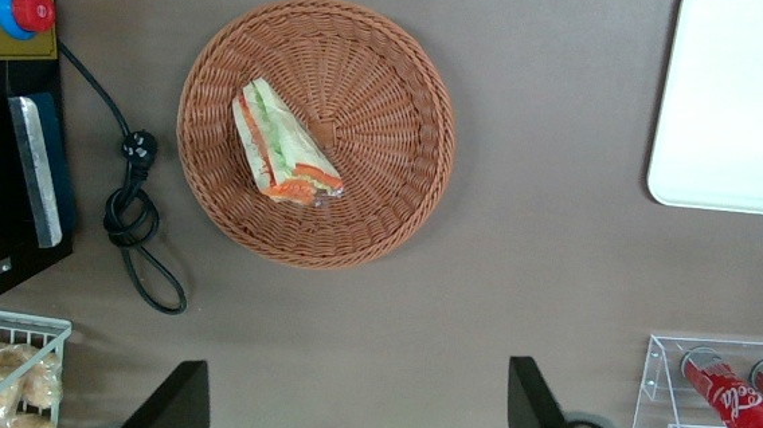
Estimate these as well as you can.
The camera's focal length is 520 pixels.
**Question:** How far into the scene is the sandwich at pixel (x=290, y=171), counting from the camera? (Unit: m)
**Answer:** That's 0.500 m.

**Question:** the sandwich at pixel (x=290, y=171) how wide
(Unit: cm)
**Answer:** 7.0 cm wide.

